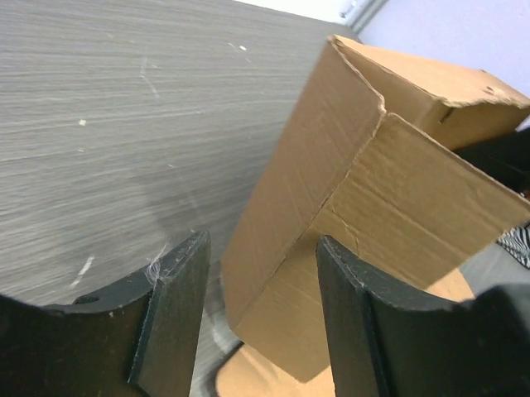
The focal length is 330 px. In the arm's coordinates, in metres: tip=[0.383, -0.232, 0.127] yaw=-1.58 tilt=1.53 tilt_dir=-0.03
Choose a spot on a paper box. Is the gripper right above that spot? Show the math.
Paper box: pixel (348, 215)
Spot straight below the gripper: (178, 306)
Gap right in the image ≈ 0.024 m
Gap up in the image ≈ 0.001 m
Image right, in the arm's axes = (cos(yaw), sin(yaw)) = (cos(-1.58), sin(-1.58)) = (-0.009, -1.000)
Image up, in the arm's axes = (-sin(yaw), cos(yaw)) = (1.000, -0.009)
Move = gap right · image right + gap up · image up = 0.024 · (-0.009, -1.000) + 0.001 · (1.000, -0.009) = (0.001, -0.024) m
New position = tip + move = (0.383, -0.232) + (0.001, -0.024) = (0.384, -0.256) m
Length of the move = √(0.001² + (-0.024)²) = 0.024 m
Lined up (within 0.02 m)? 0.024 ≥ 0.02, so no
